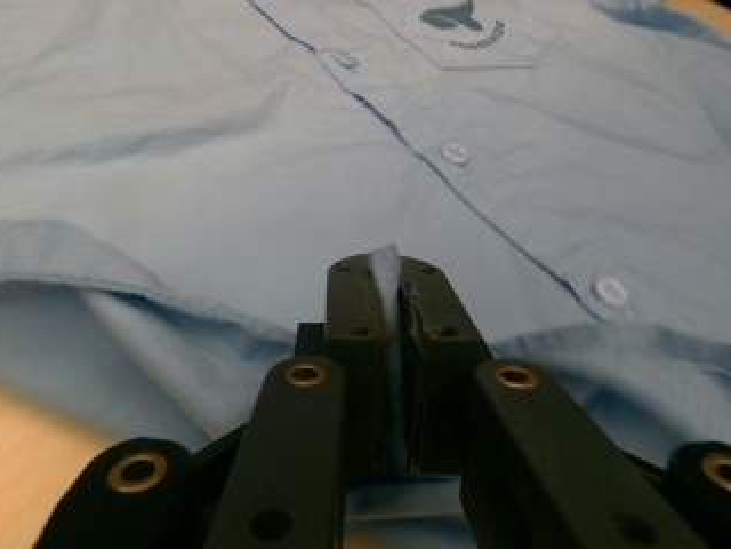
i need the depth for the spot at <378, 355>
Round it. Say it as you would aloud.
=> eight centimetres
Tell me the distance from the viewpoint to the spot at <71, 177>. Round it. Say it as you would aloud.
=> sixteen centimetres
How far is the spot at <521, 266> from me, looking through this camera? Round it. Say it as you would aloud.
=> seventeen centimetres
camera to the spot at <695, 323> distance pls
Round it. Say it as you would aloud.
=> seventeen centimetres
